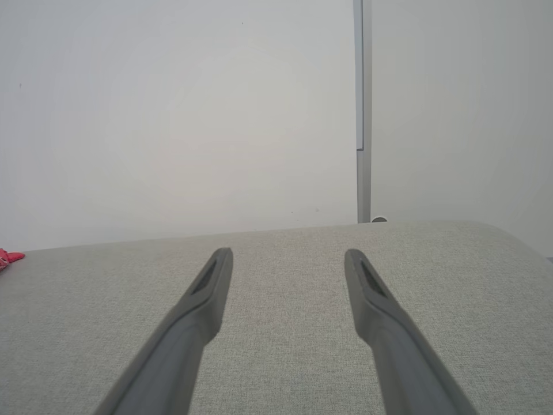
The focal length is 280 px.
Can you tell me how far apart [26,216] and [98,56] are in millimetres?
480

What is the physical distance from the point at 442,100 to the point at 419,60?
0.340 ft

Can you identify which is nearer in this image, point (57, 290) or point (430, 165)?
point (57, 290)

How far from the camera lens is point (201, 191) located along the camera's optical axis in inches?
27.83

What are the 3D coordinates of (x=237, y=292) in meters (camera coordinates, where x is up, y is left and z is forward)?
(-0.102, 0.047, 0.343)

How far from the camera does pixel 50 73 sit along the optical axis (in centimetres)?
62.3

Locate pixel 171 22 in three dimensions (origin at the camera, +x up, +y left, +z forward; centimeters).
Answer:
(37.7, 21.4, 57.5)

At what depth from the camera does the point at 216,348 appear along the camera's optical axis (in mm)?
274

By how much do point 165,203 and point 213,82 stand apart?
317mm

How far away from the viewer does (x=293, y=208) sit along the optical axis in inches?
27.93

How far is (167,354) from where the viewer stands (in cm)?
6.7

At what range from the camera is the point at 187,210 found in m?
0.729

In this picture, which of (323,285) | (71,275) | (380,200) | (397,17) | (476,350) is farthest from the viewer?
(380,200)

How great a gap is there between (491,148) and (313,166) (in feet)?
1.403

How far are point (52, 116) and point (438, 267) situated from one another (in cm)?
84.0

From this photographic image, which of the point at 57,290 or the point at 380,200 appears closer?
the point at 57,290

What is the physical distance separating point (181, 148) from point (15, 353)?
47.6cm

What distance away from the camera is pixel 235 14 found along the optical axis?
562 millimetres

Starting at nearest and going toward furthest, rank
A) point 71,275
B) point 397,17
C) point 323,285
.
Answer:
1. point 323,285
2. point 71,275
3. point 397,17

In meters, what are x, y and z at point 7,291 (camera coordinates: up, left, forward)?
(-0.128, 0.410, 0.426)

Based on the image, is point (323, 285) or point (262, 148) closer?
point (323, 285)

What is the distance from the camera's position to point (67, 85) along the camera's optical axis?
0.632 m

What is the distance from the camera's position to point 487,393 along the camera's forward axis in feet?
0.675
